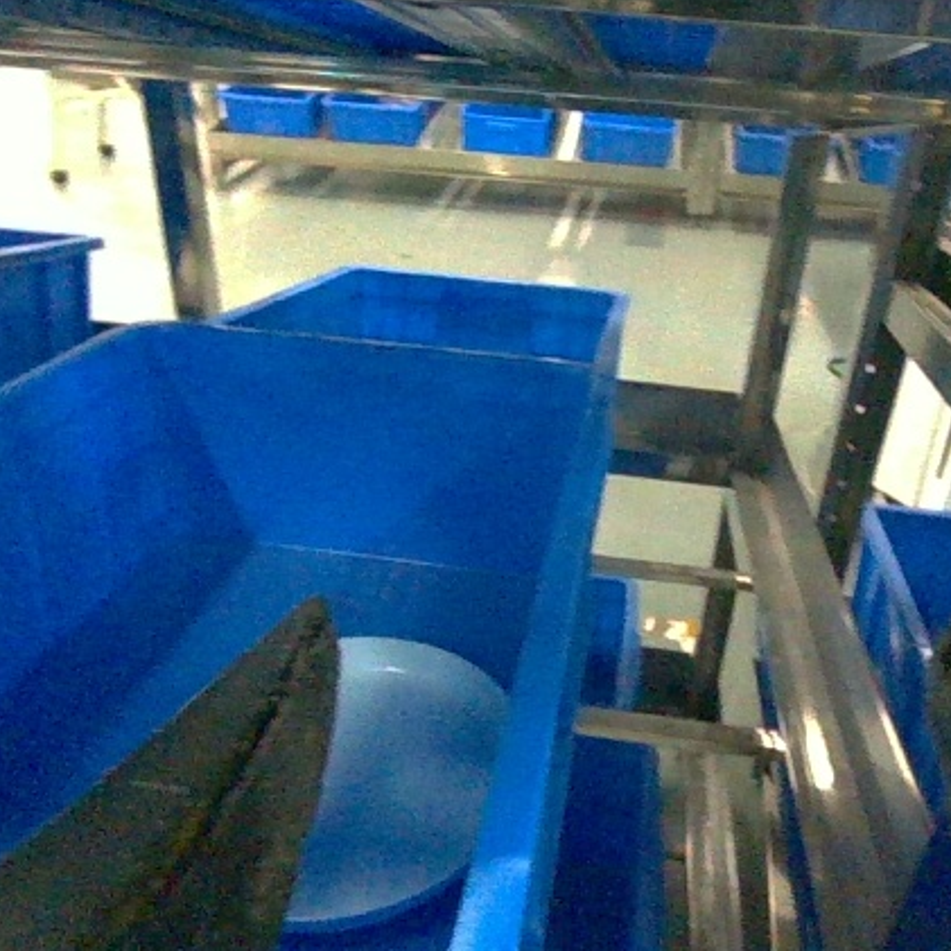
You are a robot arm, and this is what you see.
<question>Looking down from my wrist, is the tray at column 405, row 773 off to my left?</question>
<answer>Yes</answer>
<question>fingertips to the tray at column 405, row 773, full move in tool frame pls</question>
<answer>0.086 m to the left, 0.317 m down and 0.236 m forward</answer>
